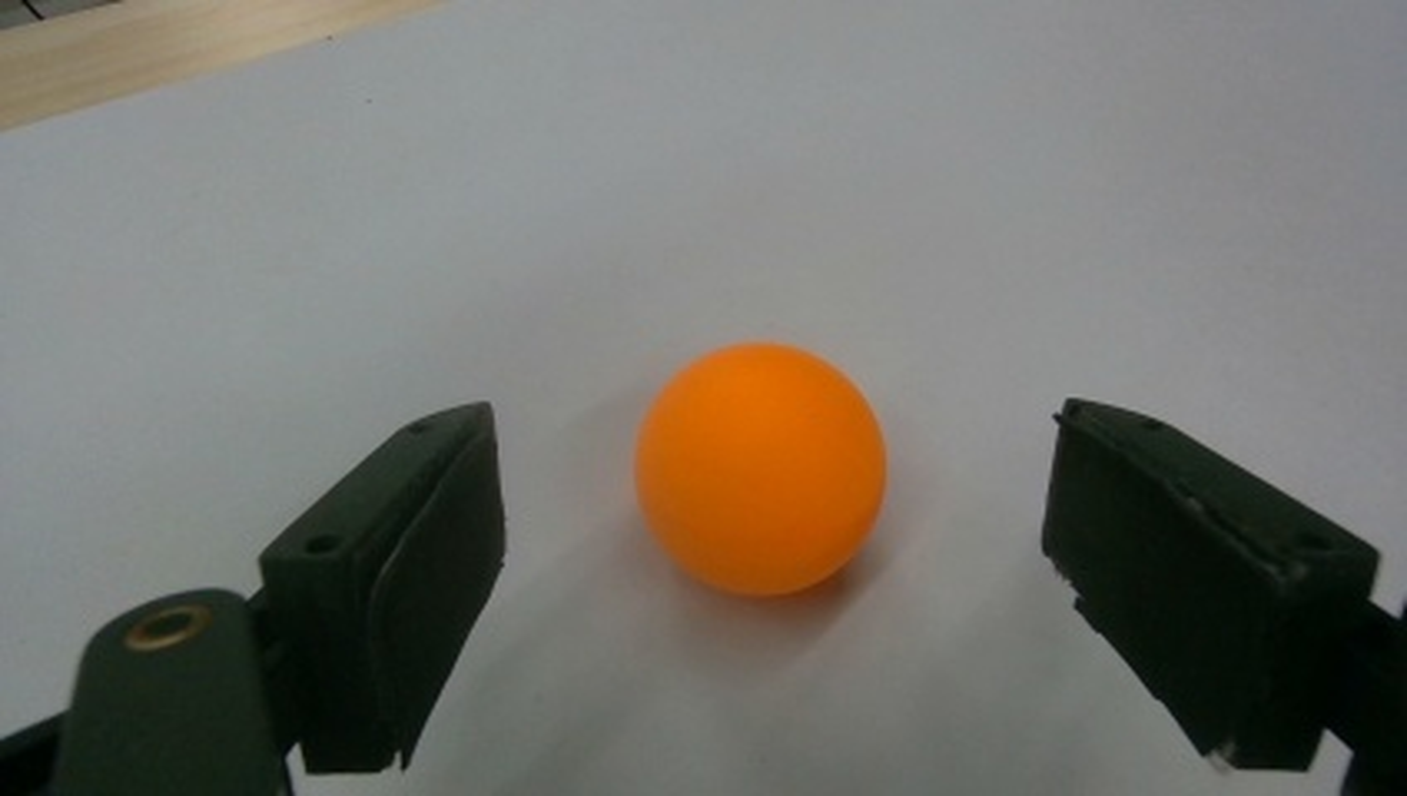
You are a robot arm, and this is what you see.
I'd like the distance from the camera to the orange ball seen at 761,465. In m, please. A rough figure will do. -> 0.10
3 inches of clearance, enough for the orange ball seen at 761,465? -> Yes.
